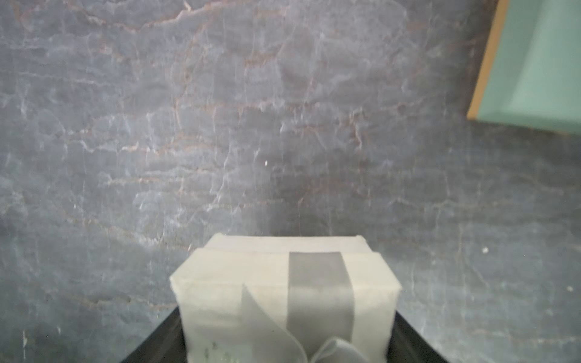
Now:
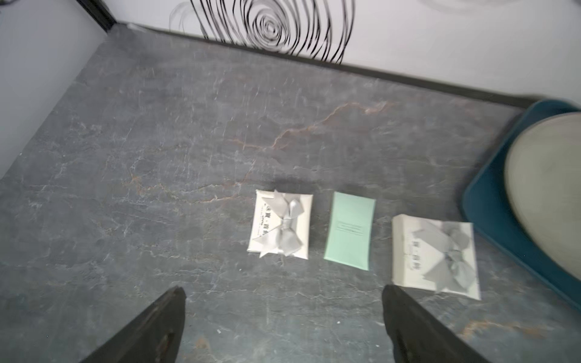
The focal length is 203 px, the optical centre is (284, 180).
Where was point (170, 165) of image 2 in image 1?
out of view
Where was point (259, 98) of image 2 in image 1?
out of view
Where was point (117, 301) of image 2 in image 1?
[54, 231]
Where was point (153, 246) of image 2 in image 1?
[83, 131]
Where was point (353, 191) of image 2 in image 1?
out of view
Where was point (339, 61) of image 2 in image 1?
out of view
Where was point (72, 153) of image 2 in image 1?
out of view
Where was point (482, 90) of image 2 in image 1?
out of view
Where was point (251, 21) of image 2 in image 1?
out of view
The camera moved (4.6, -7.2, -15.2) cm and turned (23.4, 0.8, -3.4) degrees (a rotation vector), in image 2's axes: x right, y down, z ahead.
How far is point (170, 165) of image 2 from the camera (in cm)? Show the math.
Match in image 1: out of view, so can't triangulate
Depth by eye ≈ 34.0 cm
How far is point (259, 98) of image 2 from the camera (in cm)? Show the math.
Match in image 1: out of view, so can't triangulate
Depth by eye ≈ 35.8 cm
